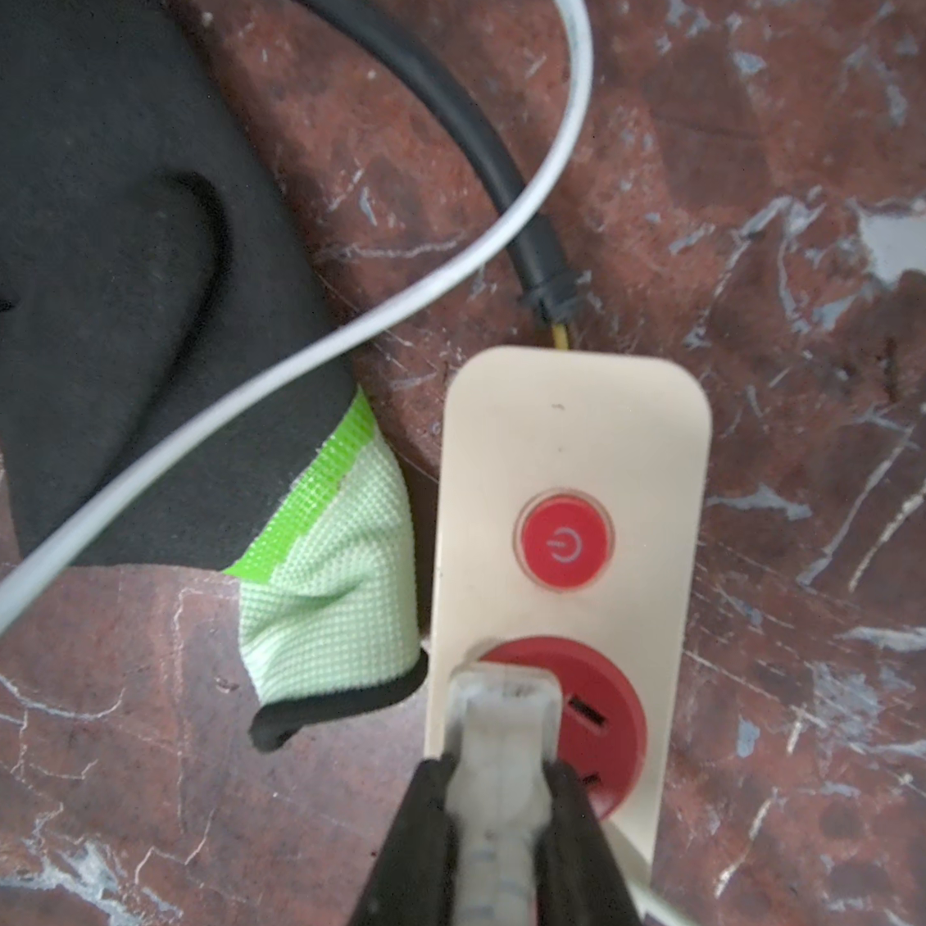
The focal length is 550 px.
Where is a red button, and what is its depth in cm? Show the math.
Pixel: (566, 536)
Opposite edges: (565, 492), (565, 589)
Span in pixels = 589 - 492 = 97 px
True span ~ 1.6 cm
Distance = focal length * true span / span in pixels = 550 * 1.6 / 97 = 9.1 cm
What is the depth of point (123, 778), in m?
0.147
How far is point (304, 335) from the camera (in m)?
0.111
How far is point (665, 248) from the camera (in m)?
0.116
